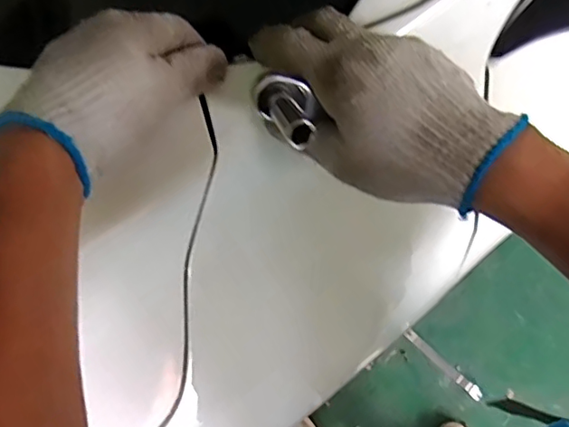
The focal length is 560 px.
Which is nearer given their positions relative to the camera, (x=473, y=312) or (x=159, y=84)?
(x=159, y=84)

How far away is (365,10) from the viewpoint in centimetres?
36.5

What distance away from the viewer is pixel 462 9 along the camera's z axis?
37.7 centimetres

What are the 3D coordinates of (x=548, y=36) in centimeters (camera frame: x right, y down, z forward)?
(19.0, -12.7, 40.3)

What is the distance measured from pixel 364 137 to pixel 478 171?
0.196 feet

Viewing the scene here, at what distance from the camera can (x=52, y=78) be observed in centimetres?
28.1

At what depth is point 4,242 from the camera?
23.9 centimetres

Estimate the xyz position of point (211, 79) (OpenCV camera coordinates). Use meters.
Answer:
(-0.045, -0.083, 0.349)

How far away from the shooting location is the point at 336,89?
0.973 feet

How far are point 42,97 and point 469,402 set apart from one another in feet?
4.288

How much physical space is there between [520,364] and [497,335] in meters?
0.083

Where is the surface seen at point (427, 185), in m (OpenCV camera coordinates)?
(0.073, -0.015, 0.288)

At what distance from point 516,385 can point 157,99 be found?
4.161ft

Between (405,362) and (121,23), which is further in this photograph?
(405,362)

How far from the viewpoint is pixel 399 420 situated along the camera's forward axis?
1.352m

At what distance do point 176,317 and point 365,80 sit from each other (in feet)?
0.772

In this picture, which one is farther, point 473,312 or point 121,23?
point 473,312

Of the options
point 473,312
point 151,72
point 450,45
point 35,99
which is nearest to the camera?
point 35,99

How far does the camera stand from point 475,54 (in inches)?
16.05

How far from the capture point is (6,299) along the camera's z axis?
0.754 ft

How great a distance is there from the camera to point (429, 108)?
28.6cm

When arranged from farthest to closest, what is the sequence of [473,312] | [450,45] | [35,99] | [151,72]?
1. [473,312]
2. [450,45]
3. [151,72]
4. [35,99]

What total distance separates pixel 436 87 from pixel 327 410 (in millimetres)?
1168
